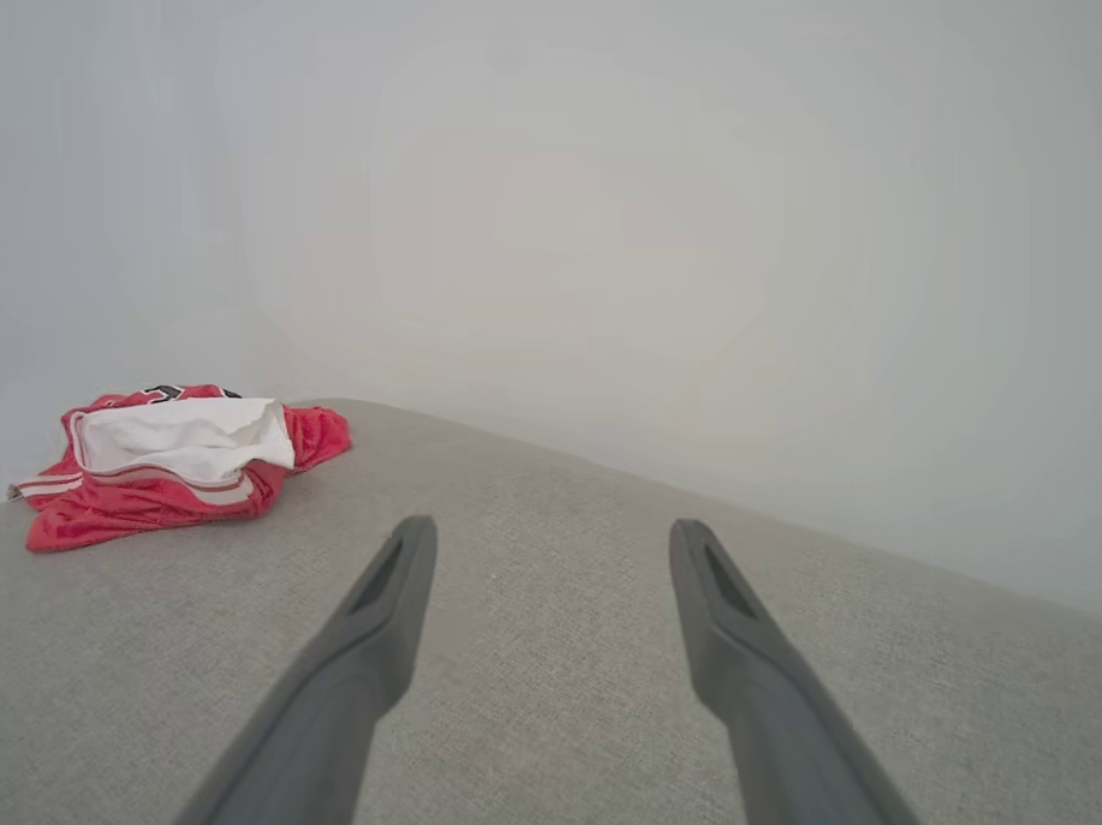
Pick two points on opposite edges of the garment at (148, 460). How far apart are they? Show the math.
Physical span ≈ 26.8 cm
Opposite edges: (14, 484), (346, 427)
Span in the image = √((346 - 14)² + (484 - 427)²) = 337 px
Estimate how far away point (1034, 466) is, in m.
0.446
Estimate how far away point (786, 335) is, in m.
0.503
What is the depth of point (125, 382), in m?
0.883
